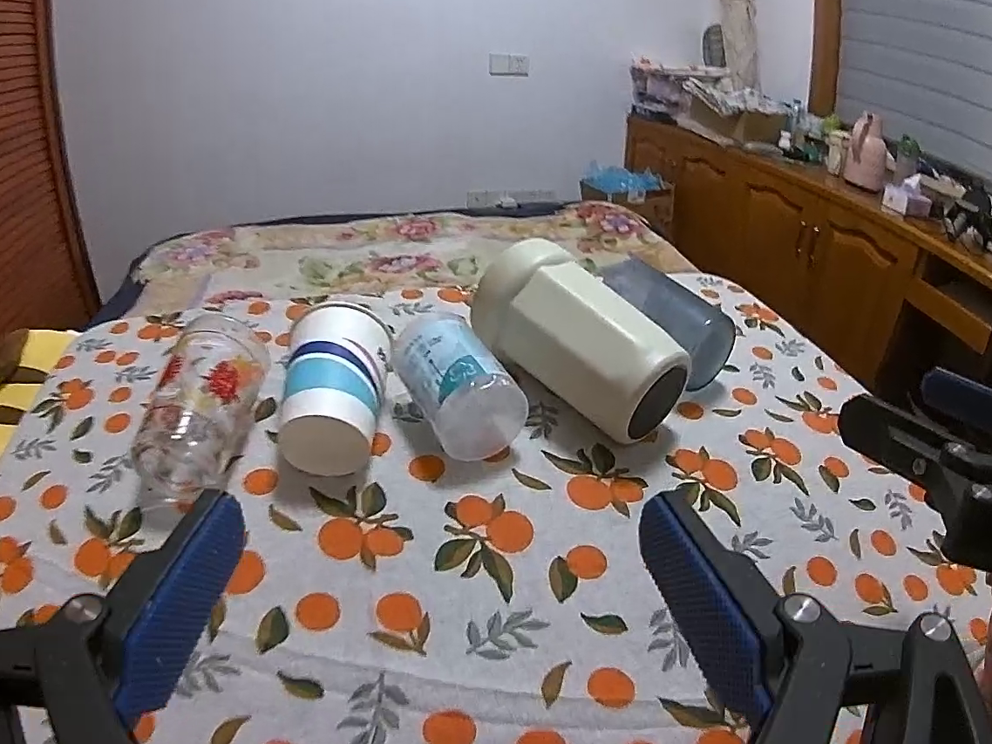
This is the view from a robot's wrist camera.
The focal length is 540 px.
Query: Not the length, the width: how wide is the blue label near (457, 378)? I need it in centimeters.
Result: 5 cm
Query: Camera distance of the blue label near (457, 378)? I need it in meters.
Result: 0.29 m
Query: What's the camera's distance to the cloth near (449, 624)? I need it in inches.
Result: 8 in
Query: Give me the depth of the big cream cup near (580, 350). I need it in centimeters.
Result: 30 cm
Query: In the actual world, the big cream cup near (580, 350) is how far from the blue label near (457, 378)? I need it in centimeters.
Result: 7 cm
